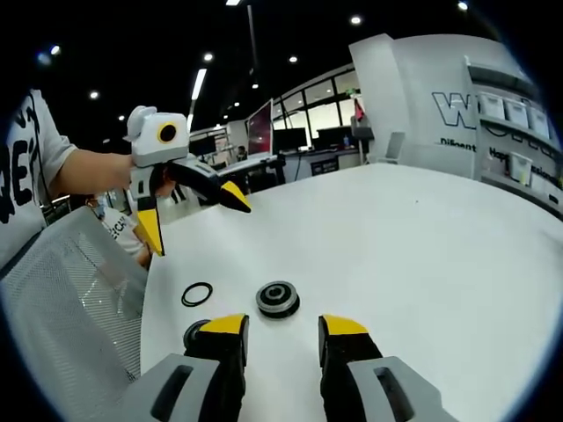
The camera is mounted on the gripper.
Input: At what distance from the camera does the spot at (406, 134) appear? (in feet) No need to be exact. Format: JSON
Output: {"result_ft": 6}
Input: At what distance from the camera does the spot at (354, 177) appear? (in feet) No need to be exact. Format: JSON
Output: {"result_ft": 2}
Input: At what distance from the camera does the spot at (385, 103) appear? (in feet) No need to be exact. Format: JSON
Output: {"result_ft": 6}
Input: At what distance from the camera does the spot at (311, 151) appear? (in feet) No need to be exact. Format: JSON
Output: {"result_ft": 7}
Input: At what distance from the camera does the spot at (336, 106) appear? (in feet) No need to be exact. Format: JSON
Output: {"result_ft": 10}
Input: Measured from the camera, is the spot at (311, 335) farther than the spot at (293, 315)? Format: JSON
Output: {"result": false}
Input: The spot at (311, 151) from the spot at (311, 335), distance? (in feet) No need to be exact. Format: JSON
Output: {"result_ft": 7}
